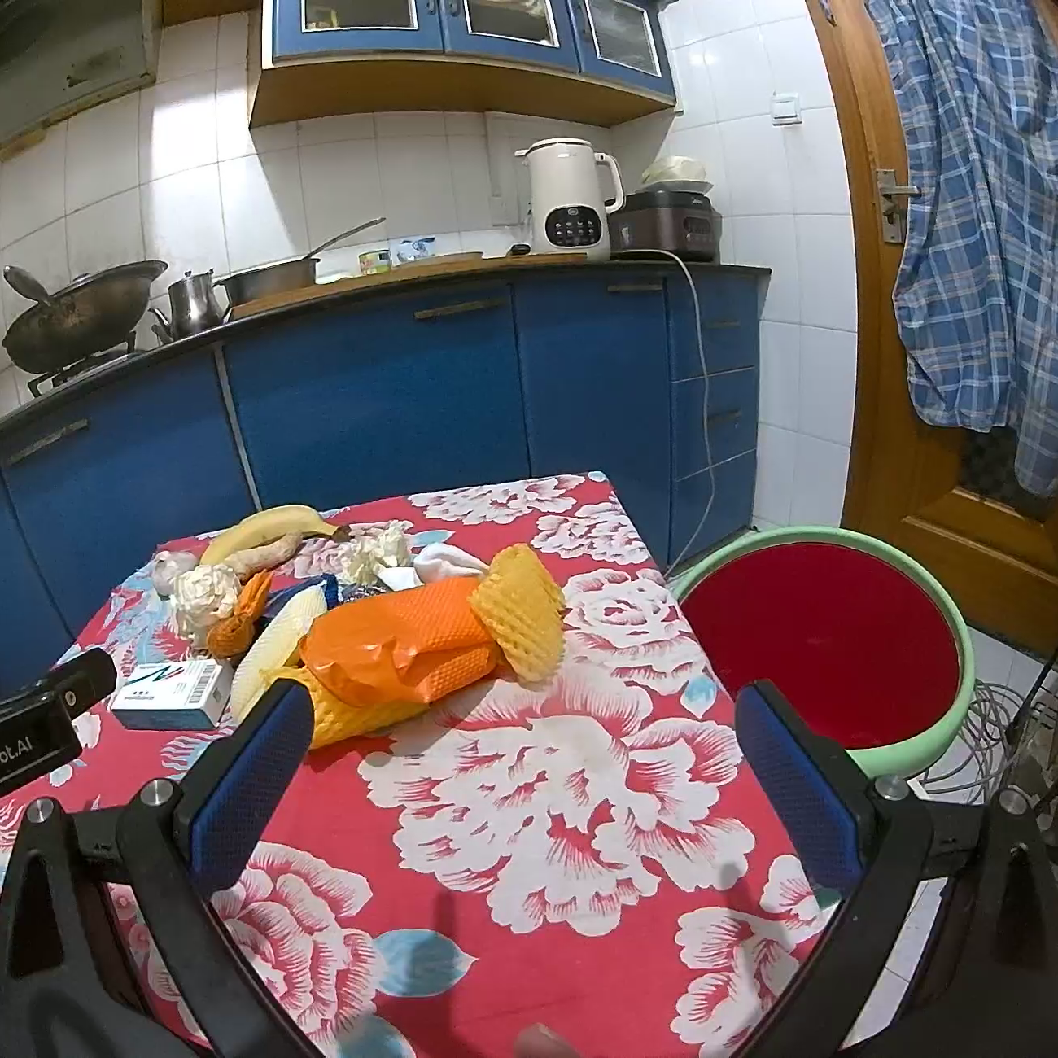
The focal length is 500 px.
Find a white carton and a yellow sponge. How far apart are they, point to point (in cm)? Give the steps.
White carton: at (168, 696), depth ≈ 25.0 cm
Yellow sponge: at (516, 601), depth ≈ 26.8 cm
Gap across the image ≈ 23.7 cm
Depth gap = 26.8 − 25.0 = 1.8 cm
Distance = √(gap across the image² + depth gap²) = √(23.7² + 1.8²) = 23.8 cm
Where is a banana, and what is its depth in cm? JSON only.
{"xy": [272, 523], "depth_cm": 46.7}
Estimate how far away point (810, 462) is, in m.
1.21
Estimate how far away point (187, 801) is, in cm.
6.1
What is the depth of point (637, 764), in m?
0.21
